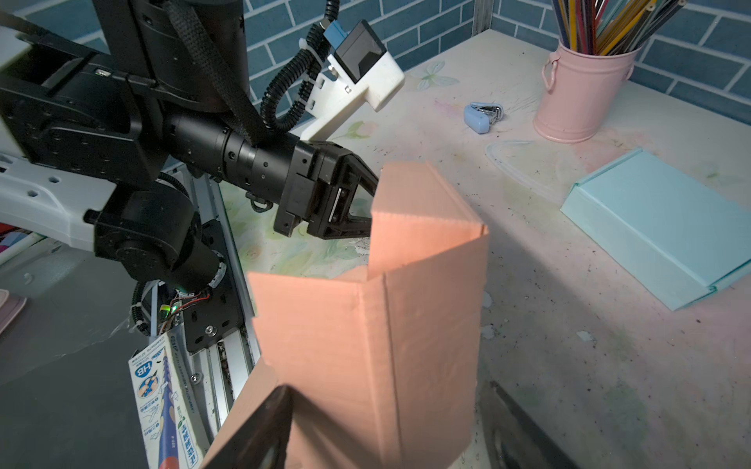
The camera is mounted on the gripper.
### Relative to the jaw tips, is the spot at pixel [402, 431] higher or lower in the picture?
Lower

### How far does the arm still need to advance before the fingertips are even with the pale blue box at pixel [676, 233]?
0.180 metres

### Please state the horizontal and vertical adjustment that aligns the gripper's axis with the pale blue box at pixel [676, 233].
Right: 0.302 metres and down: 0.022 metres

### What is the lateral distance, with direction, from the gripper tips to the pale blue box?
Right: 0.302 metres

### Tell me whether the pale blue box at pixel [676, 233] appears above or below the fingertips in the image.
Above

